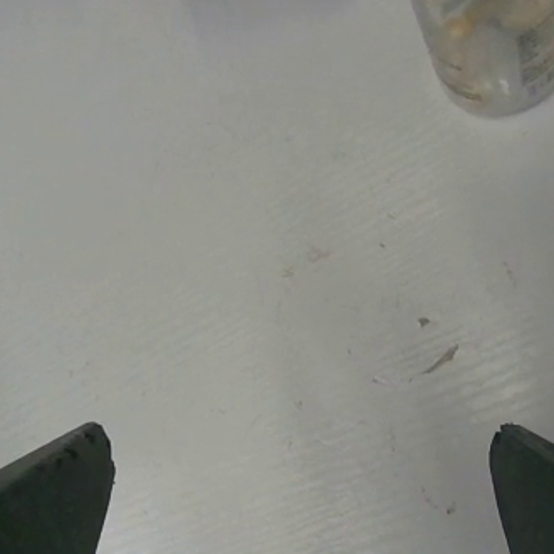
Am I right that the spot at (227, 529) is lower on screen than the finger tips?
yes
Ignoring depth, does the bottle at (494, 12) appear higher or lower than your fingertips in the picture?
higher
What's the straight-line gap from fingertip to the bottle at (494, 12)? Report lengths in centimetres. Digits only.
13.4
